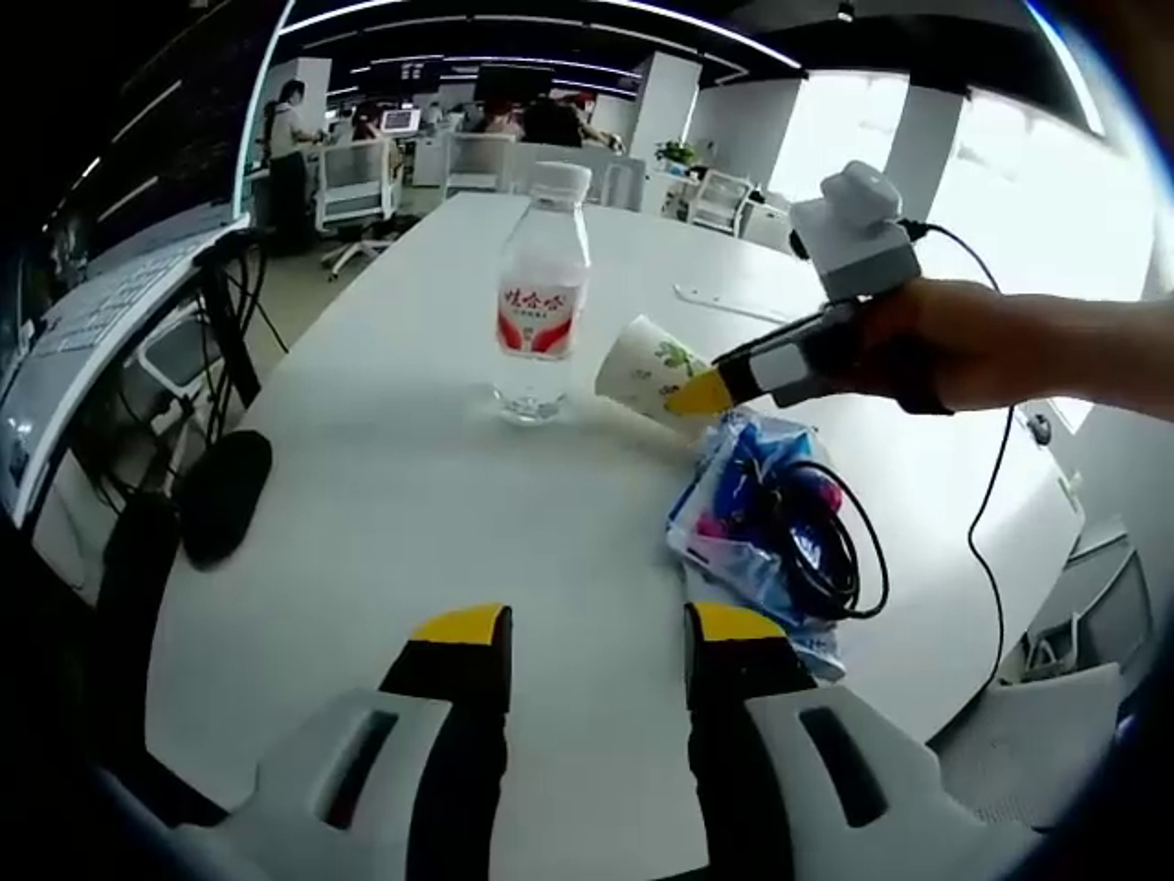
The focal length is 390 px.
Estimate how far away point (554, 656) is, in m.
0.167
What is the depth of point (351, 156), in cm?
146.9
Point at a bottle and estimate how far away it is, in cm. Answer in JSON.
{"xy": [547, 261], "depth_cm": 19.6}
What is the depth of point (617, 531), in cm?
22.8
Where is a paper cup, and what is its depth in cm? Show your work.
Pixel: (650, 366)
Opposite edges: (645, 416), (682, 343)
Span in pixels = √((682 - 645)² + (416 - 343)²) = 82 px
True span ≈ 5.6 cm
Depth = focal length · true span / span in pixels = 390 · 5.6 / 82 = 26.6 cm
